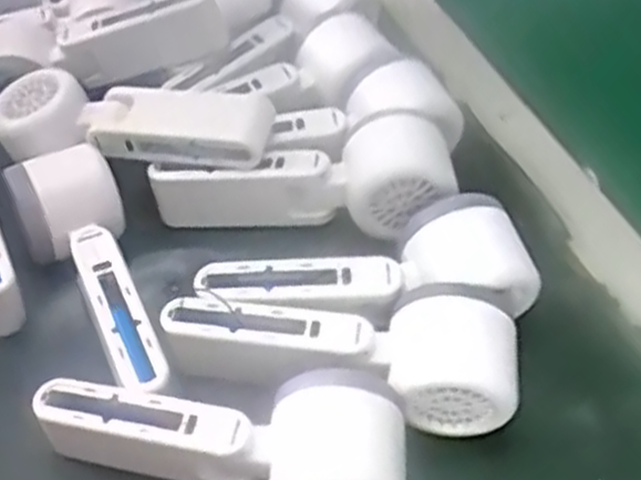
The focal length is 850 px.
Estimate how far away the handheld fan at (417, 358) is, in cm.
41.1
